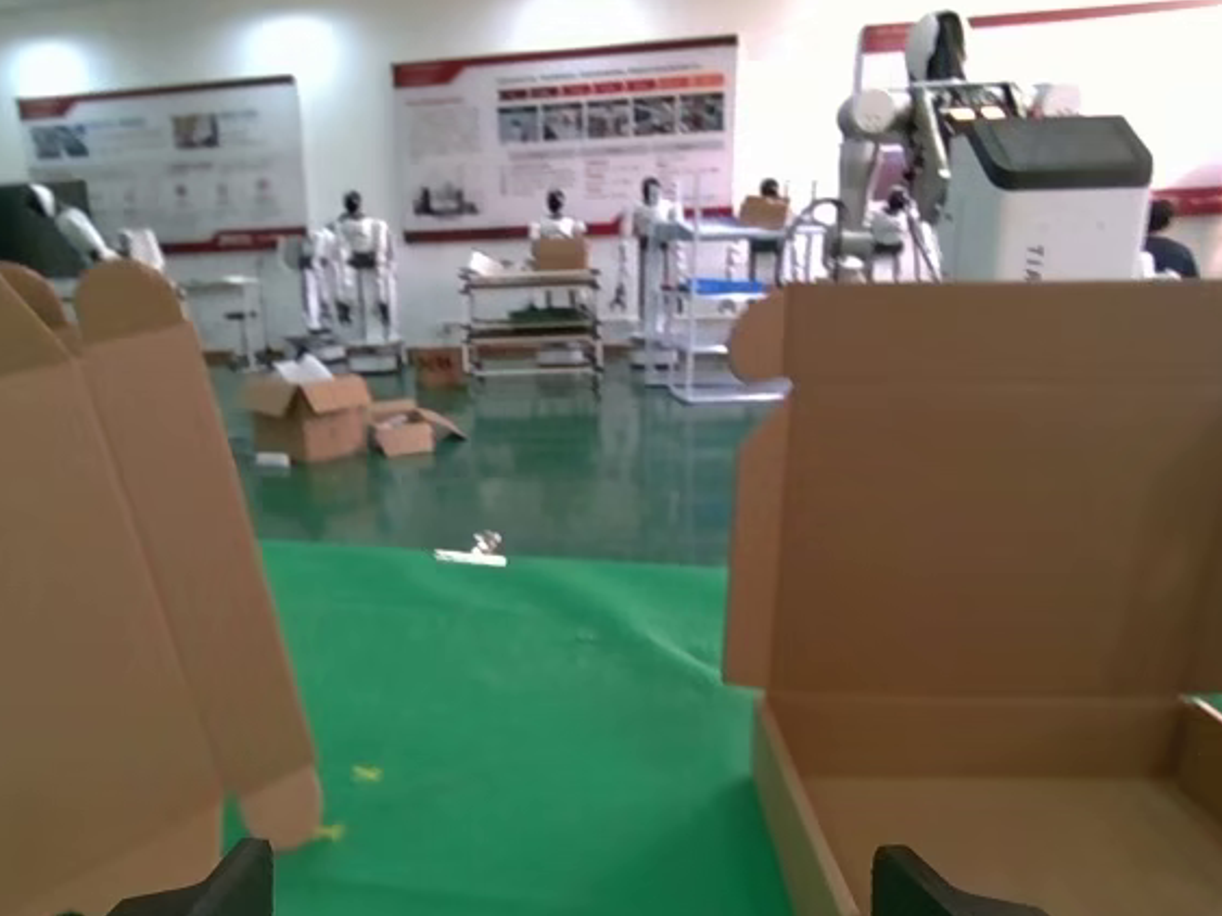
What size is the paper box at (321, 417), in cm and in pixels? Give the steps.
Physical size ≈ 38.0 cm
Endpoints: (252, 416), (365, 419)
Size in pixels = √((365 − 252)² + (419 − 416)²) = 113 px
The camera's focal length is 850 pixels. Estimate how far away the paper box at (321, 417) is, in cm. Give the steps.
Depth = focal length × physical size ÷ size in pixels = 850 × 38.0 ÷ 113 = 285.8 cm
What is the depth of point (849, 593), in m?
0.399
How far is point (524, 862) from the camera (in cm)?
39.8
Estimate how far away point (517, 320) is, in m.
3.408
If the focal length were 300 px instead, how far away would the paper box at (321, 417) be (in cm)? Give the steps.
Depth = focal length × physical size ÷ size in pixels = 300 × 38.0 ÷ 113 = 100.9 cm
